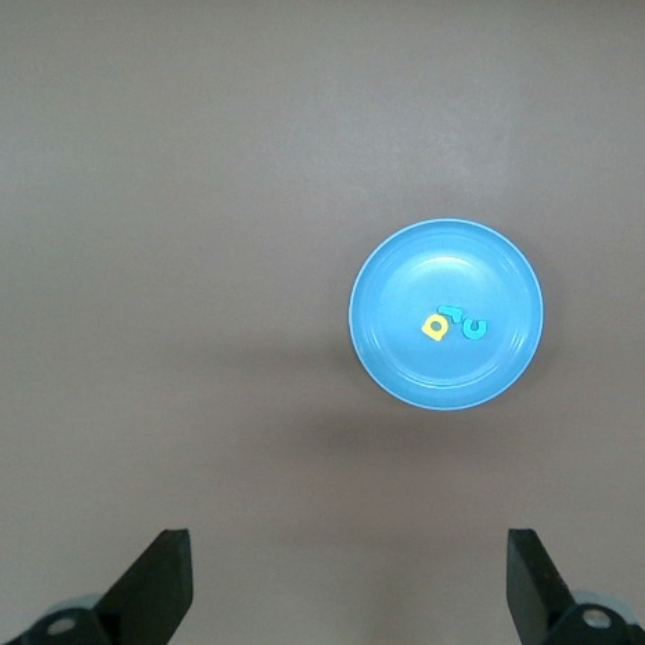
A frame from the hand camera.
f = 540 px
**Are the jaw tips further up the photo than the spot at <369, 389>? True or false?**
False

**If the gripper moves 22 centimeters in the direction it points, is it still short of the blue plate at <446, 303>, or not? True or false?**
True

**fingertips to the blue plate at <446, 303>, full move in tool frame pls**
2.9 inches to the right, 2.5 inches up and 16.0 inches forward

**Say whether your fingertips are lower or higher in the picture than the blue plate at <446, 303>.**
Lower

